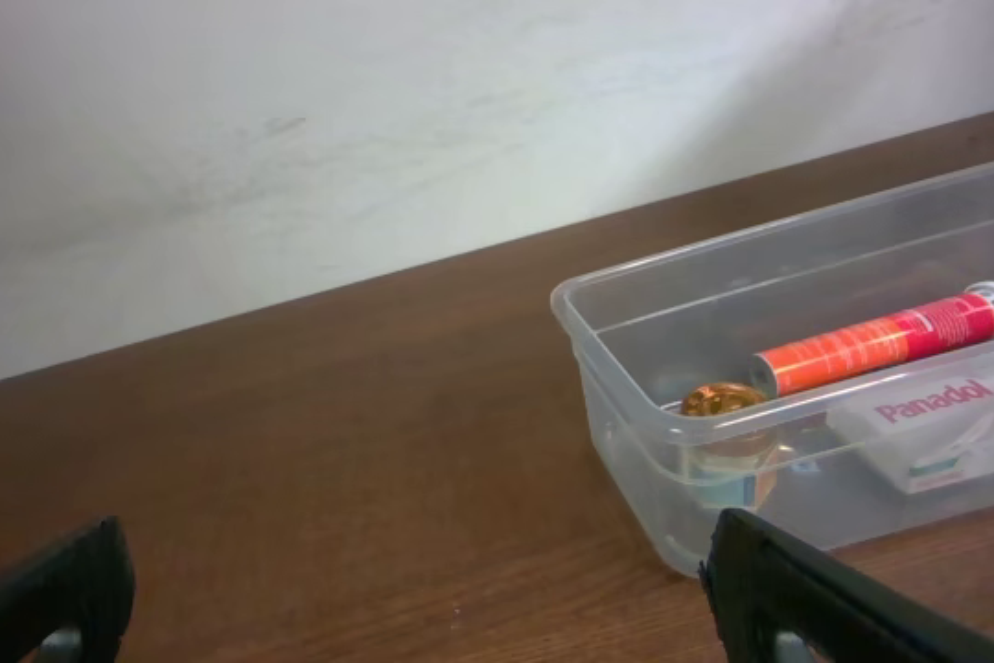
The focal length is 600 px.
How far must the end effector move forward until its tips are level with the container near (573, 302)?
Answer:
approx. 217 mm
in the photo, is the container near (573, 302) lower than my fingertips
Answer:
no
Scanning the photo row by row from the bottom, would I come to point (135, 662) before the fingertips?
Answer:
yes
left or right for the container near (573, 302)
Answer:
right
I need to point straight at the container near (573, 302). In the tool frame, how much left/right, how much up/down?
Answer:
right 78 mm, then down 51 mm
